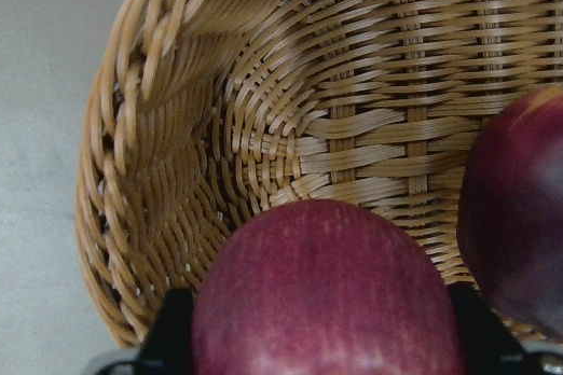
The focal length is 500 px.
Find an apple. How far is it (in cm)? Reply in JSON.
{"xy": [540, 205], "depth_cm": 16.8}
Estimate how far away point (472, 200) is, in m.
0.193
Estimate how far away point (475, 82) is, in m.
0.223
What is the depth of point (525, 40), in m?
0.218
